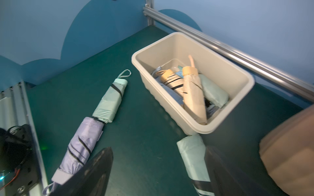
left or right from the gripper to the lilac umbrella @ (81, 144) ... left
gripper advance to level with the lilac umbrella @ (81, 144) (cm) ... 15
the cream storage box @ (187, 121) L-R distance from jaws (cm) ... 6 to the right
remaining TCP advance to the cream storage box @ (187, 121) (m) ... 0.13
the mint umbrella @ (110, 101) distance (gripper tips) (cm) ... 34
